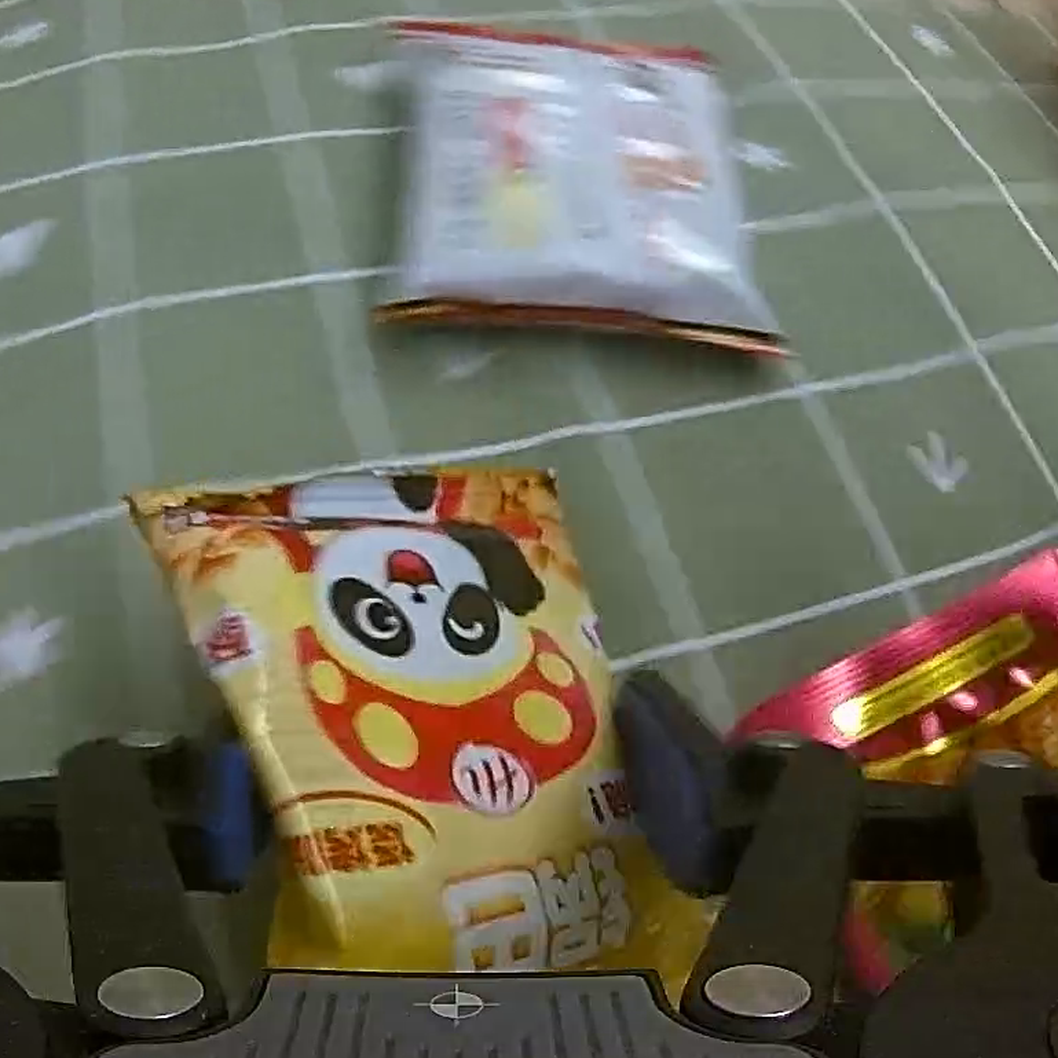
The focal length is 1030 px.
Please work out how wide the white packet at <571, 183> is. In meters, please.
Around 0.080 meters, I'd say.

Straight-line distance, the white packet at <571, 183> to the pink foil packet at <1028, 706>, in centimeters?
Estimated: 14.7 centimeters.

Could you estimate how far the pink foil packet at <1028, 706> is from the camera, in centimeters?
The depth is 16.8 centimeters.

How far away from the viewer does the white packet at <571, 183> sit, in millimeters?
Around 225 millimeters.

